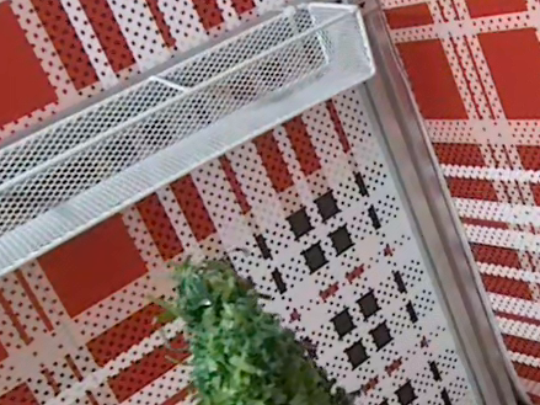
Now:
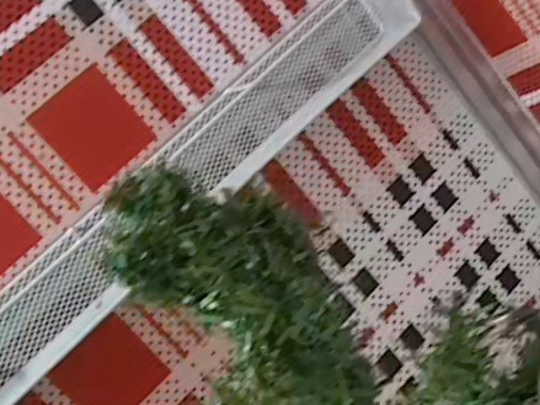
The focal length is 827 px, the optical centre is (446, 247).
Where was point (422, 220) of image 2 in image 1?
[313, 257]
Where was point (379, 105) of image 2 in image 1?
[301, 131]
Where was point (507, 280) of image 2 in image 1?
[379, 336]
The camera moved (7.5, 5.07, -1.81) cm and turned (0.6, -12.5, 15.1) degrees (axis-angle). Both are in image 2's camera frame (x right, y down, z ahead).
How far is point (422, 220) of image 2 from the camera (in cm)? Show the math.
In image 1: (313, 257)
Lens distortion: small
With the camera's turn undone = (313, 257) rotated by (-0.6, 12.5, -15.1) degrees = (501, 276)
Parallax in x = 501 - 422 = 79 px
Pixels from centre = 501 - 446 = 55 px
Depth = (focal length * move right - pixels from centre * move ahead) / parallax = (827 * 7.5 - 55 * (-1.81)) / 79 = (6202.5 - (-99.55)) / 79 = 6302.05 / 79 = 79.8 cm
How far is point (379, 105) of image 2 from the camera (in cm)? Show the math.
In image 1: (301, 131)
Lens distortion: small, but non-square pixels can throw off triangulation
Estimated depth: about 76.8 cm
